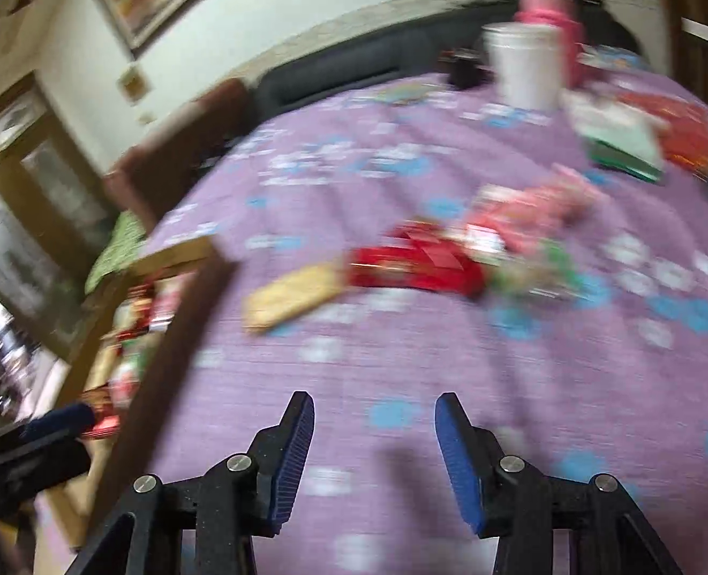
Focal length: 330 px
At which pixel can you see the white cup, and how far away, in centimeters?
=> [525, 71], 26.9 centimetres
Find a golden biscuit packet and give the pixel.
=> [292, 296]
